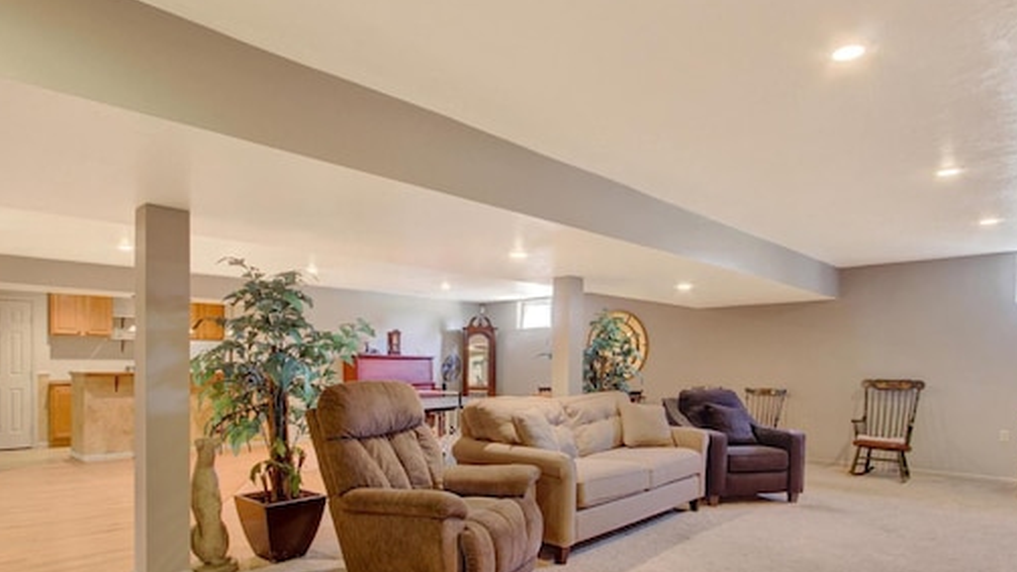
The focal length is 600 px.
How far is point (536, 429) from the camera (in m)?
4.020
